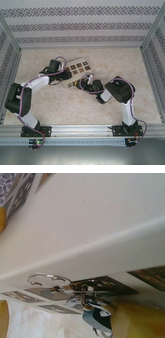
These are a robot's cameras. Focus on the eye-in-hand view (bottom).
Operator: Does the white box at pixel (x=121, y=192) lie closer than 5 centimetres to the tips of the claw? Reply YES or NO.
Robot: NO
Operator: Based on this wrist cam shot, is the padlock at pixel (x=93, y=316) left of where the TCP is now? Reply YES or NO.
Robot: NO
